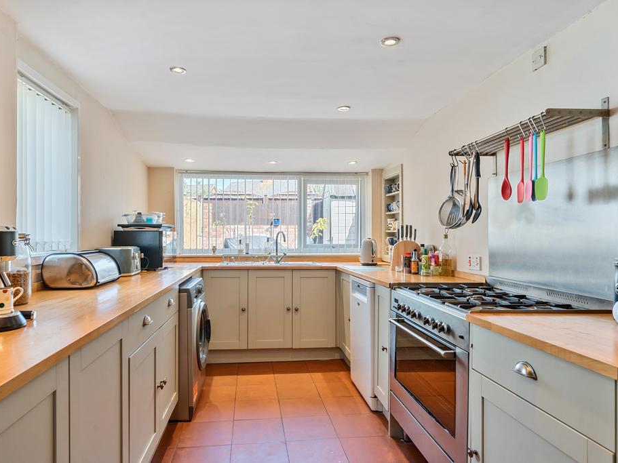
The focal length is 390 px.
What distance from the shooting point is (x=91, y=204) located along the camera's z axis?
8.85 feet

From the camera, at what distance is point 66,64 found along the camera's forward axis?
2197 millimetres

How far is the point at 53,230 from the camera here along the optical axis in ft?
7.53

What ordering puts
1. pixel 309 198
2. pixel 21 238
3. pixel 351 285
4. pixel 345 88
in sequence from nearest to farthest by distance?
pixel 21 238
pixel 345 88
pixel 351 285
pixel 309 198

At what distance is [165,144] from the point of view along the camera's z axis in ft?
11.6

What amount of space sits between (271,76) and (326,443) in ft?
7.23

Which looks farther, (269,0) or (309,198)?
(309,198)

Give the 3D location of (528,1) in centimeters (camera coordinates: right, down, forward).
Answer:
(92, -97, 168)

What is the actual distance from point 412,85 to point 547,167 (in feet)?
3.39

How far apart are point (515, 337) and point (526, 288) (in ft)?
3.21

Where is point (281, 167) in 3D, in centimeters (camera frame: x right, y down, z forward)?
(-32, -72, 442)

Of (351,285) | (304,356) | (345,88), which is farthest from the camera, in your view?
(304,356)

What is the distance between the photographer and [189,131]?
11.0 ft

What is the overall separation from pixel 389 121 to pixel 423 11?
1.61 meters

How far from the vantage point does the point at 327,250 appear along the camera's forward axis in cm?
466

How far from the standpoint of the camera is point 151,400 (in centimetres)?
188

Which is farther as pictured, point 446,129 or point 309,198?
point 309,198

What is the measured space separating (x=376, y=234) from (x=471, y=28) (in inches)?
113

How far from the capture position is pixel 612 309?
4.69 feet

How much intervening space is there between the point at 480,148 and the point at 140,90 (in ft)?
7.29

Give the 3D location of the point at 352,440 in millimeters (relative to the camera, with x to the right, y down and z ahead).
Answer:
(249, 1209, 2280)

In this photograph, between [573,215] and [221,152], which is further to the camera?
[221,152]

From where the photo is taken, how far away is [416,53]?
2138 mm
